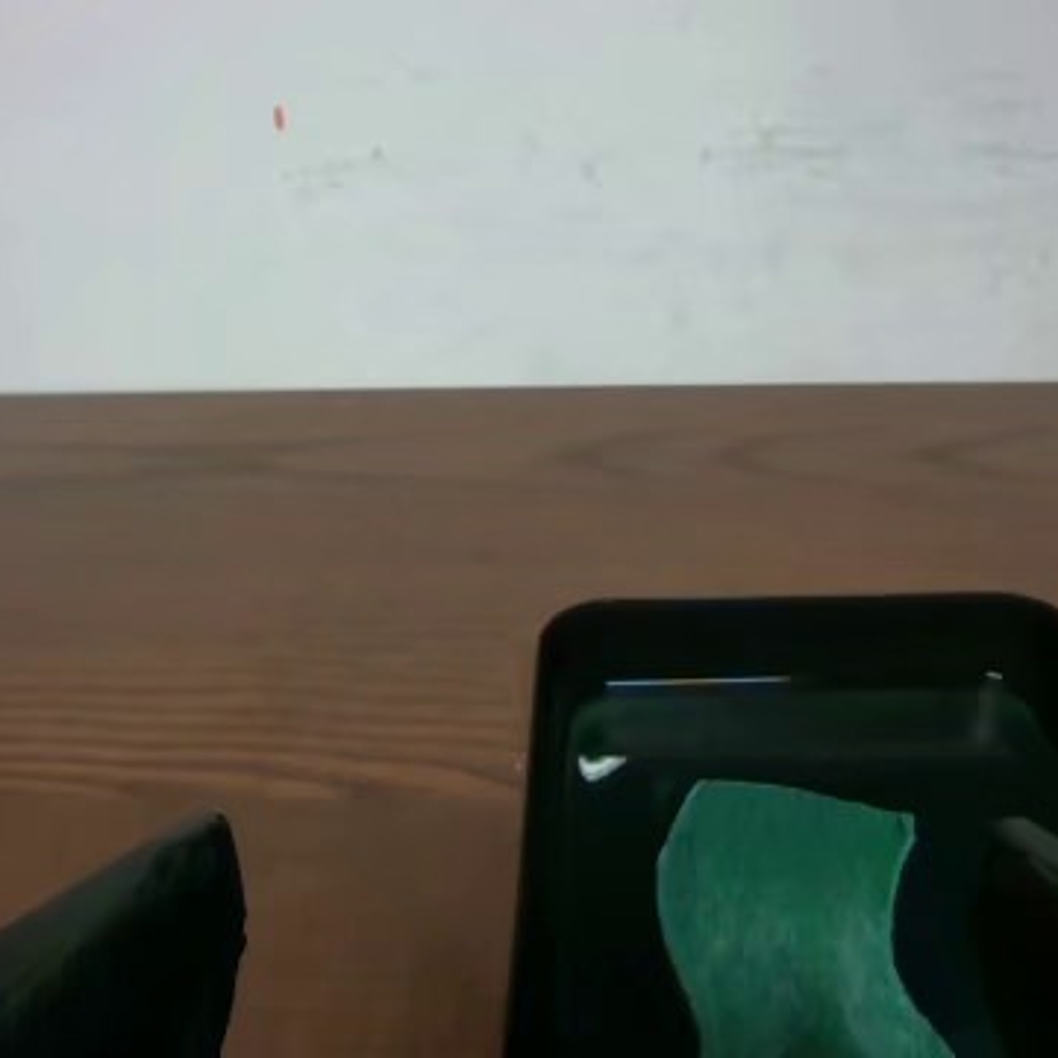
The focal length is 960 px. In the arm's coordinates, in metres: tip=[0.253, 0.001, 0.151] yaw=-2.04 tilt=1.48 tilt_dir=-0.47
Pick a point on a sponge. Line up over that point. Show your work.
Sponge: at (794, 912)
Where the gripper would land: below the picture
Error right in the picture ≈ 0.046 m
Error up in the picture ≈ 0.094 m
Picture right, in the arm's axes = (cos(yaw), sin(yaw)) = (cos(-2.04), sin(-2.04)) = (-0.452, -0.892)
Picture up, in the arm's axes = (-sin(yaw), cos(yaw)) = (0.892, -0.452)
Move = error right × picture right + error up × picture up = 0.046 × (-0.452, -0.892) + 0.094 × (0.892, -0.452) = (0.063, -0.084) m
Goal = tip + move = (0.253, 0.001) + (0.063, -0.084) = (0.316, -0.083) m
Length of the move = √(0.063² + (-0.084)²) = 0.105 m
Lined up before moving (within 0.02 m)? 0.105 ≥ 0.02, so no
